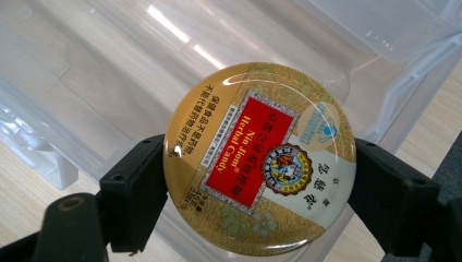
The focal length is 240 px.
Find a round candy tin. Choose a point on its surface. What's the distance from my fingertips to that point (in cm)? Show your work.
Where the fingertips would meet: pixel (249, 149), depth ≈ 11.2 cm
Round candy tin: pixel (260, 153), depth ≈ 8.2 cm
Forward = object depth - fingertip depth = 8.2 - 11.2 = -3.0 cm
Right of the fingertips ≈ 0.2 cm
Down from the fingertips ≈ -0.1 cm
Straight-line distance = √(forward² + right² + down²) = √((-3.0)² + 0.2² + (-0.1)²) = 3.0 cm
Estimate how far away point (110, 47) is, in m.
0.216
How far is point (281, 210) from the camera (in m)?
0.079
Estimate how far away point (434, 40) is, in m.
0.229
